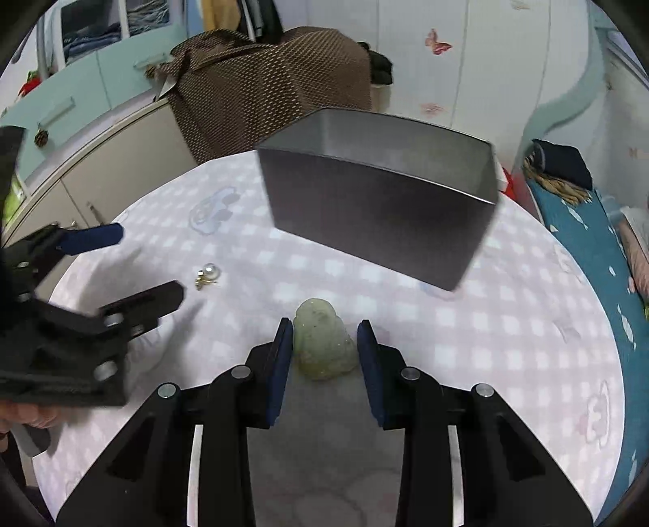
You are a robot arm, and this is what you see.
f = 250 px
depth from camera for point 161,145 629 mm
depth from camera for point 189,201 228 mm
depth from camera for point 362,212 135 mm
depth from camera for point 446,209 107 mm
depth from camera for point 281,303 147 mm
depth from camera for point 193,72 504 mm
